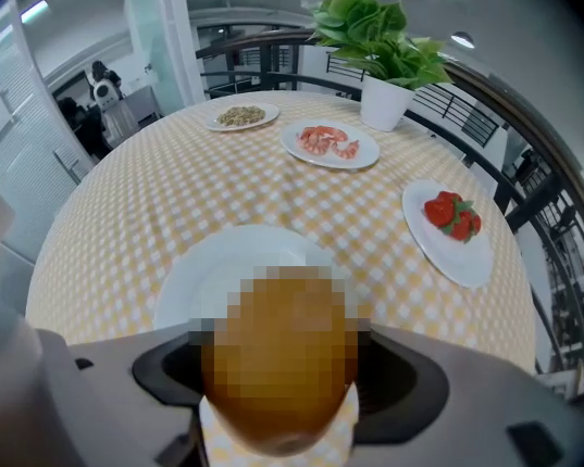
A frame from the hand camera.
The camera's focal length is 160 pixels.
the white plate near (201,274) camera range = 13.0cm
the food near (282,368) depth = 5.1cm
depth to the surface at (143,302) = 11.1cm
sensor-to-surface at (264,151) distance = 22.9cm
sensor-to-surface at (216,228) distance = 15.6cm
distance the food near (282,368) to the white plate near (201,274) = 11.1cm
